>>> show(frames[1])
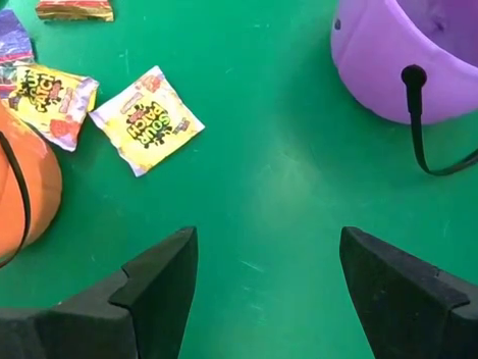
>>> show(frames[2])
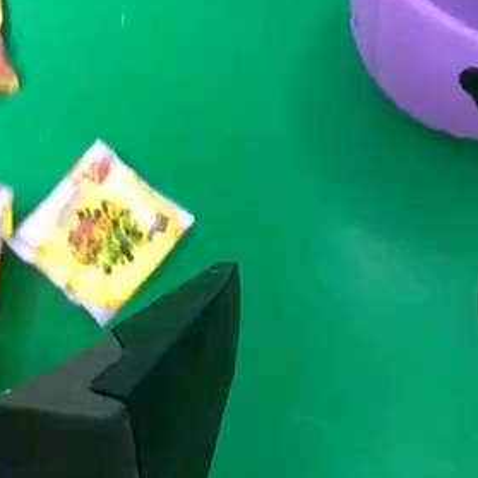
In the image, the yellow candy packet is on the left.
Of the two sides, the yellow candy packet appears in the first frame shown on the left.
